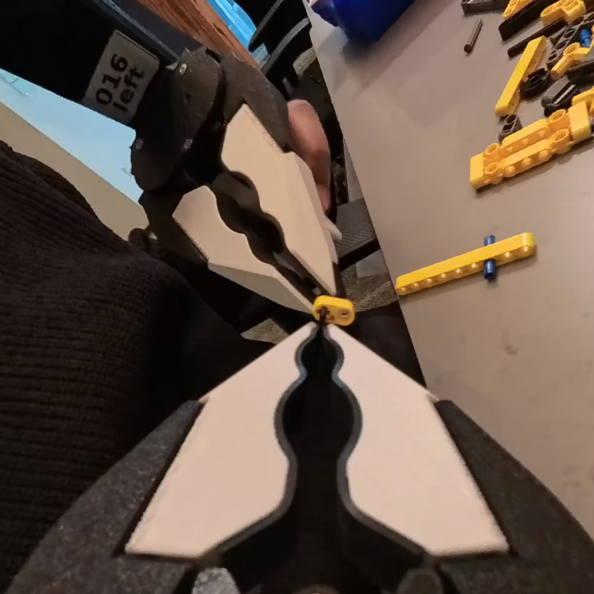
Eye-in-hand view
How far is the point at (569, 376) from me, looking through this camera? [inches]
Close to 5.4 inches.
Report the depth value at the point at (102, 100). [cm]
That's 22.3 centimeters.
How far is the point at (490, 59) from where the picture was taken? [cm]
Somewhere near 29.8 centimeters.
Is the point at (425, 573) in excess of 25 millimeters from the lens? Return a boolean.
true
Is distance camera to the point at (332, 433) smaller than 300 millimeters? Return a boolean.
true
